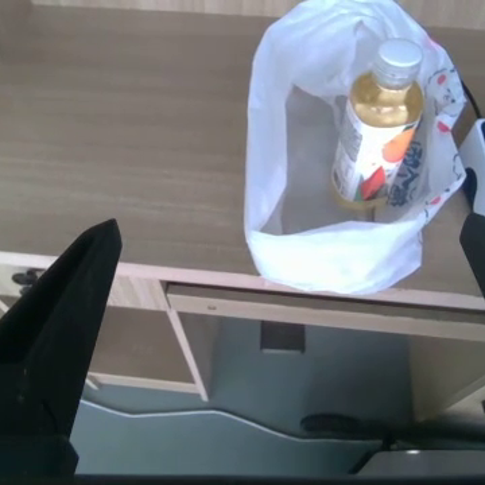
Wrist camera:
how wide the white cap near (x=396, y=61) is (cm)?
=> Roughly 4 cm.
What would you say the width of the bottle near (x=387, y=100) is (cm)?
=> It measures about 6 cm.
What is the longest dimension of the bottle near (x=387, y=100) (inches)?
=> Roughly 7 in at its longest.
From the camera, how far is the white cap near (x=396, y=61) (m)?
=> It's about 0.35 m away.
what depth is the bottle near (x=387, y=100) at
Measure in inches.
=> Somewhere near 15 in.
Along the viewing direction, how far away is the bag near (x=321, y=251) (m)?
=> 0.36 m.
